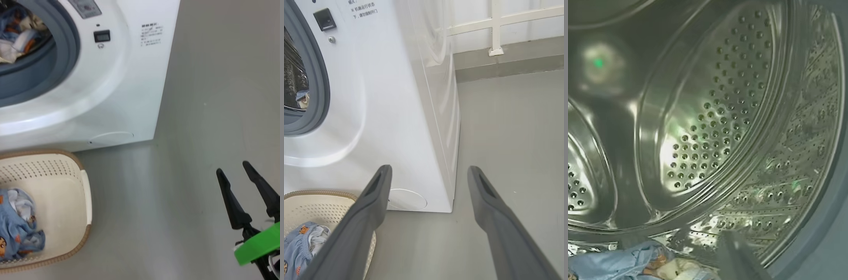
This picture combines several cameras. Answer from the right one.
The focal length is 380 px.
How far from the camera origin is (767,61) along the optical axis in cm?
51.4

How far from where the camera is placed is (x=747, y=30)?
0.482m

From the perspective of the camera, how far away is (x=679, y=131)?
0.524m

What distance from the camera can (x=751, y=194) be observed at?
52.5cm

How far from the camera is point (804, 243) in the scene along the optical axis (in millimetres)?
259

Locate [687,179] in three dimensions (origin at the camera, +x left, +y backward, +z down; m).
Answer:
(0.030, -0.554, 0.057)

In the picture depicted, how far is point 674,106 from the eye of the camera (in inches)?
19.86

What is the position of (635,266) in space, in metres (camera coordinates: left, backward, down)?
(0.060, -0.306, 0.105)

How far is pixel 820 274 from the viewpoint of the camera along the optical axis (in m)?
0.241

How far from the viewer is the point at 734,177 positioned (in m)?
0.561

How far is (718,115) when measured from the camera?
21.17 inches
